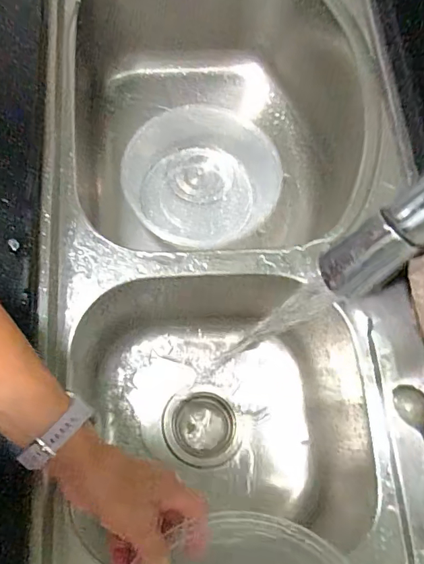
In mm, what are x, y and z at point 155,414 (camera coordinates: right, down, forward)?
(-81, 183, 616)

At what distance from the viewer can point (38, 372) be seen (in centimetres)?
33.2

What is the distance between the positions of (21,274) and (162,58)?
0.496 meters

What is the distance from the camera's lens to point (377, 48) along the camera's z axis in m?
0.804

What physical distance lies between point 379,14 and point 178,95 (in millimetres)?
318

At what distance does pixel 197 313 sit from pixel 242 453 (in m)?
0.197

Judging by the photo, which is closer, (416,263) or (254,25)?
(416,263)

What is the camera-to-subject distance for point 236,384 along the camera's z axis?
0.633 m

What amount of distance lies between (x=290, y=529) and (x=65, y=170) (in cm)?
43.9

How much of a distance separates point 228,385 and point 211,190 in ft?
1.017

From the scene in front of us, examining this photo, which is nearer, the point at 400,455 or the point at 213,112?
the point at 400,455

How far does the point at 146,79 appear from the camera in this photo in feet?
2.625

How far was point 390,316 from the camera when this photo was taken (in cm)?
51.4

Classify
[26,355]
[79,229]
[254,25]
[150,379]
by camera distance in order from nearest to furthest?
1. [26,355]
2. [79,229]
3. [150,379]
4. [254,25]

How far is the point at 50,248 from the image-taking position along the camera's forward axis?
495 mm

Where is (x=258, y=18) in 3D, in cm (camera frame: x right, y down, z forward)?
(6.8, -42.6, 79.4)

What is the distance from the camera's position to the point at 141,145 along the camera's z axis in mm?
712

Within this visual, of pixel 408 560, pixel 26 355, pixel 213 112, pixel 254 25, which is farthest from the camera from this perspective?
pixel 254 25

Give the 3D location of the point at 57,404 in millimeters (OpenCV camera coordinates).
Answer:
(-118, 94, 331)

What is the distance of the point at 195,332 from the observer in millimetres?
643

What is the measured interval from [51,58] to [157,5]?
0.250 m

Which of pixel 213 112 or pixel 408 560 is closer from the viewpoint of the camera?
pixel 408 560

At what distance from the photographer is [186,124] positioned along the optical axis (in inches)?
29.79
